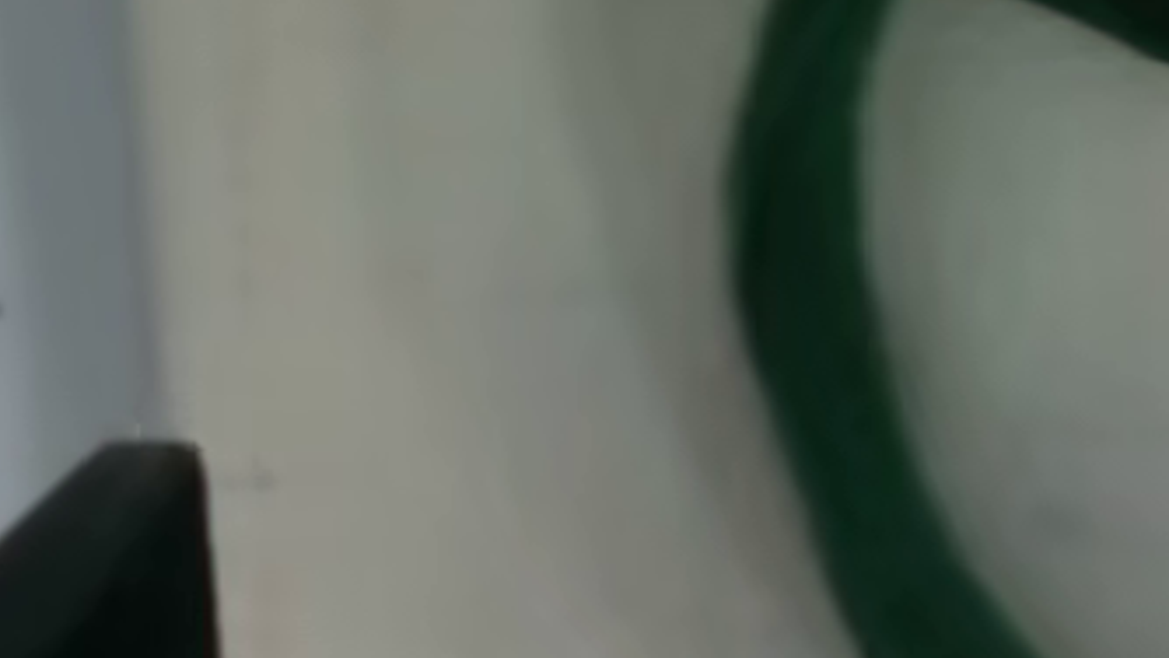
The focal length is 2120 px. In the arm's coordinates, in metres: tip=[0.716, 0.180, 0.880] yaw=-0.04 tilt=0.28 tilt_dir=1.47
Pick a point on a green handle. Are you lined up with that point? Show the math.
Green handle: pixel (806, 190)
Going straight down, the gripper lands at: (670, 194)
Gap right in the picture ≈ 0.016 m
Gap up in the picture ≈ 0.002 m
Picture right, in the arm's axes = (cos(yaw), sin(yaw)) = (cos(-0.04), sin(-0.04)) = (0.999, -0.040)
Picture up, in the arm's axes = (-sin(yaw), cos(yaw)) = (0.040, 0.999)
Move = gap right * picture right + gap up * picture up = 0.016 * (0.999, -0.040) + 0.002 * (0.040, 0.999) = (0.016, 0.001) m
Goal = tip + move = (0.716, 0.180) + (0.016, 0.001) = (0.732, 0.181) m
Distance to move = sqrt(0.016^2 + 0.001^2) = 0.016 m
Lined up (within 0.02 m)? 0.016 < 0.02, so yes
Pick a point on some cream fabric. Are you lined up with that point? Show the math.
Cream fabric: pixel (474, 274)
Going straight down, the gripper lands at: (670, 194)
Gap right in the picture ≈ -0.024 m
Gap up in the picture ≈ -0.010 m
Picture right, in the arm's axes = (cos(yaw), sin(yaw)) = (cos(-0.04), sin(-0.04)) = (0.999, -0.040)
Picture up, in the arm's axes = (-sin(yaw), cos(yaw)) = (0.040, 0.999)
Move = gap right * picture right + gap up * picture up = -0.024 * (0.999, -0.040) + (-0.010) * (0.040, 0.999) = (-0.024, -0.009) m
Goal = tip + move = (0.716, 0.180) + (-0.024, -0.009) = (0.692, 0.171) m
Distance to move = sqrt((-0.024)^2 + (-0.009)^2) = 0.026 m
Lined up (within 0.02 m)? 0.026 >= 0.02, so no
